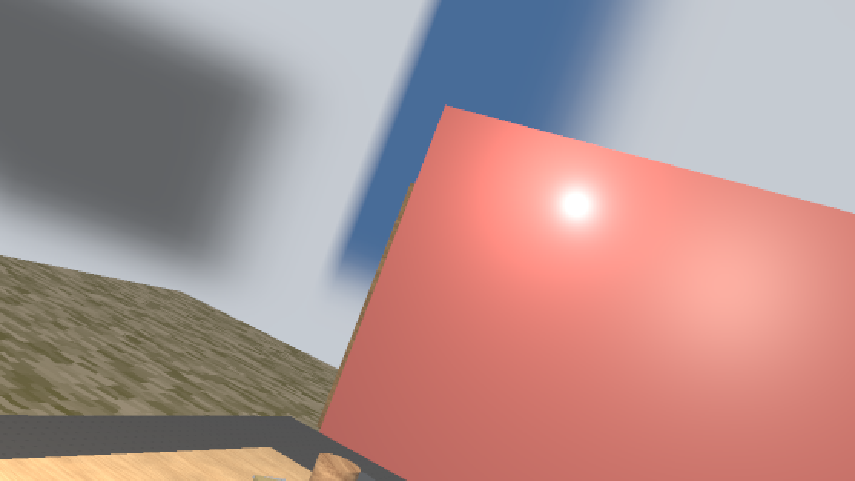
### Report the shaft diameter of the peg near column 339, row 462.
42 millimetres

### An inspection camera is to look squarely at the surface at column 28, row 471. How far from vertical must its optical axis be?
0°

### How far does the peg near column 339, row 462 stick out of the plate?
50 millimetres

